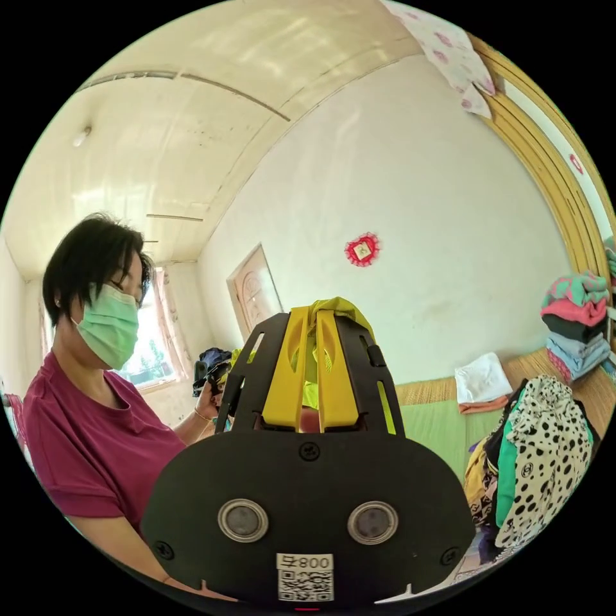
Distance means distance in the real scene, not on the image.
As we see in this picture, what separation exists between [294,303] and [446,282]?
4.460 ft

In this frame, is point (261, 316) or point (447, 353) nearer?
point (447, 353)

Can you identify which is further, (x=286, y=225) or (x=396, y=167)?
(x=286, y=225)

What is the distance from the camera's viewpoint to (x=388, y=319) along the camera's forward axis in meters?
1.220

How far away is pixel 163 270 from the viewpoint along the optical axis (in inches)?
113.19

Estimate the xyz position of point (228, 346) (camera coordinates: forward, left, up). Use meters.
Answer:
(2.994, 1.461, -0.584)

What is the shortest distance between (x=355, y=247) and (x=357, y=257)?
8.2 cm

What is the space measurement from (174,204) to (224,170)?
0.877 meters

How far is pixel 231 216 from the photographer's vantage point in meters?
2.319

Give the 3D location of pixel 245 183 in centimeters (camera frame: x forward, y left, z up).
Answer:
(201.7, 90.2, 182.2)

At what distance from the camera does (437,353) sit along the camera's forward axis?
101.3 cm

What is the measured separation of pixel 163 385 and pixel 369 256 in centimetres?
376.0

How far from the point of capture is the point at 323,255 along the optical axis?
148.3cm

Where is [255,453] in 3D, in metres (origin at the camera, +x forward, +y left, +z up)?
(0.043, 0.016, -0.042)

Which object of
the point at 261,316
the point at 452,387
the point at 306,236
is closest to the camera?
the point at 452,387

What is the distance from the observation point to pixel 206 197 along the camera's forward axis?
1978 millimetres

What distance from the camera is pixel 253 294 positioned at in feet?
7.599

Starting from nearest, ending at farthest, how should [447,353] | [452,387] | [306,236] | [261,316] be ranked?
1. [452,387]
2. [447,353]
3. [306,236]
4. [261,316]

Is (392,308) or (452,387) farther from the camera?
(392,308)

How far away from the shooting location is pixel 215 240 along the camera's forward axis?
107.98 inches

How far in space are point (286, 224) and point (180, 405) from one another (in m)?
3.490

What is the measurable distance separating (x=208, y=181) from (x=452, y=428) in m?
3.200

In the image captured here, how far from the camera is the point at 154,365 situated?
247.4 cm
